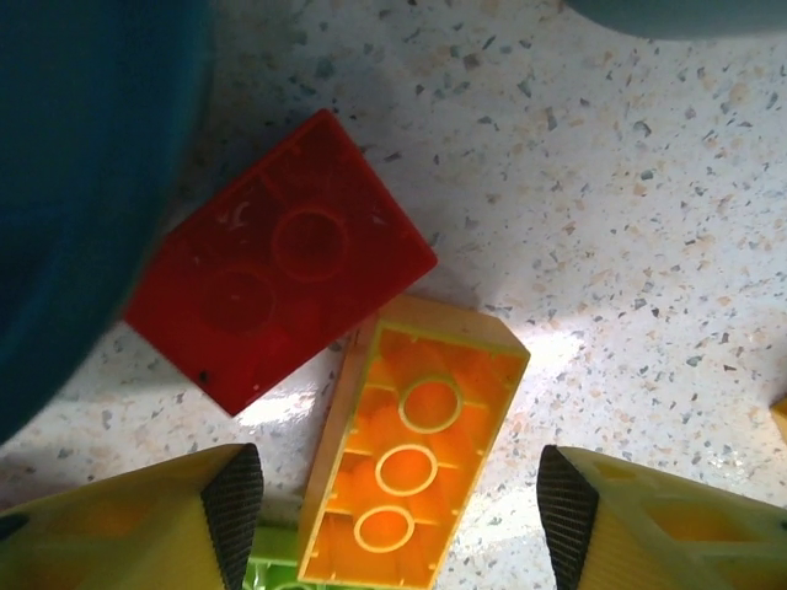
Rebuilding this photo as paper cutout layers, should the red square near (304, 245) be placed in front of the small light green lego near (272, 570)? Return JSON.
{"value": "yes"}
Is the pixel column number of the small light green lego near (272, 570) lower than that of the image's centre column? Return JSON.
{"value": "yes"}
